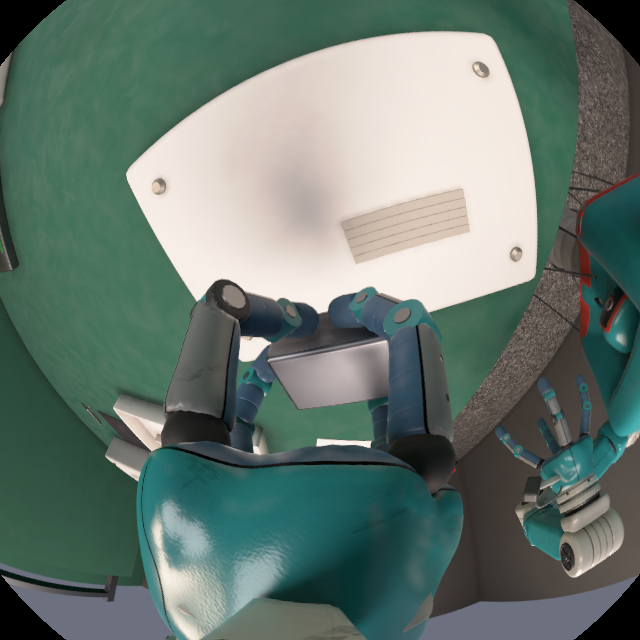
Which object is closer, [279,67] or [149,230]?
[279,67]

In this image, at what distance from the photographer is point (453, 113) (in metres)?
0.125

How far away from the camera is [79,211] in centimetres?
20.3

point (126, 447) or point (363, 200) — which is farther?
point (126, 447)

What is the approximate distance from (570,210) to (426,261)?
1.904ft

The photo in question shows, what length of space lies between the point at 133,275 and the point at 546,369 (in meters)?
2.373

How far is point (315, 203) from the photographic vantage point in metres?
0.182

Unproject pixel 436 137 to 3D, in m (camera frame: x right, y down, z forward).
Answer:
(0.091, -0.143, 0.140)

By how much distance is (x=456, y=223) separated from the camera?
17.8cm

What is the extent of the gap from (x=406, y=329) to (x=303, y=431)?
0.447m

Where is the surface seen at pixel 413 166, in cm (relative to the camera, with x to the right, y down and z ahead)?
(7.3, -12.0, 15.7)

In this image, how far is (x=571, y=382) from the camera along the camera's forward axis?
1061 mm

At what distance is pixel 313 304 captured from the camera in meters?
0.238

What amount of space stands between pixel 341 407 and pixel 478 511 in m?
2.775

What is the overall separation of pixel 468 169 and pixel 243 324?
0.682 ft

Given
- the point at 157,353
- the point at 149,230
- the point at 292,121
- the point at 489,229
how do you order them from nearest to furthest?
the point at 292,121 < the point at 489,229 < the point at 149,230 < the point at 157,353

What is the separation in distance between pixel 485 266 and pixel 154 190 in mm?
321

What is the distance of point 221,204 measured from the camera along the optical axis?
0.183 m

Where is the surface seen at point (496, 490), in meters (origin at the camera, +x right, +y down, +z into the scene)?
(1.699, 1.641, 1.530)

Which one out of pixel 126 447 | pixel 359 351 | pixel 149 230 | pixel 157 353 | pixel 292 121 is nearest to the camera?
pixel 359 351

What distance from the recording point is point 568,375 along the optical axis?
3.618ft

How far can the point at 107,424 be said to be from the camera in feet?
2.060

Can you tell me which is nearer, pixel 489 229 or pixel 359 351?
pixel 359 351
